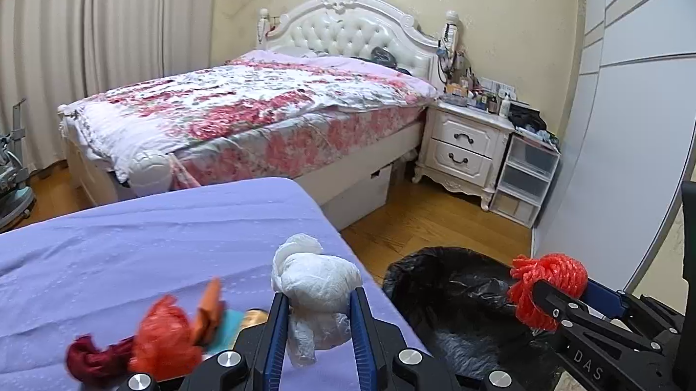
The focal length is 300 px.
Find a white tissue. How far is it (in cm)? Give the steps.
Location: (318, 281)
Opposite edges: (289, 302), (359, 285)
Span in the image = √((359 - 289)² + (302 - 285)²) = 72 px
Actual span ≈ 2.8 cm
Distance = focal length × actual span / span in the image = 300 × 2.8 / 72 = 11.7 cm
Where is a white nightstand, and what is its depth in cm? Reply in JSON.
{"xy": [465, 142], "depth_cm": 155.3}
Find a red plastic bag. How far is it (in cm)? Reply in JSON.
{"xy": [166, 352], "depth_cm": 14.6}
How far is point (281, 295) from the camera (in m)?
0.110
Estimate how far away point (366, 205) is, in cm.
147.2
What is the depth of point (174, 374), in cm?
14.8
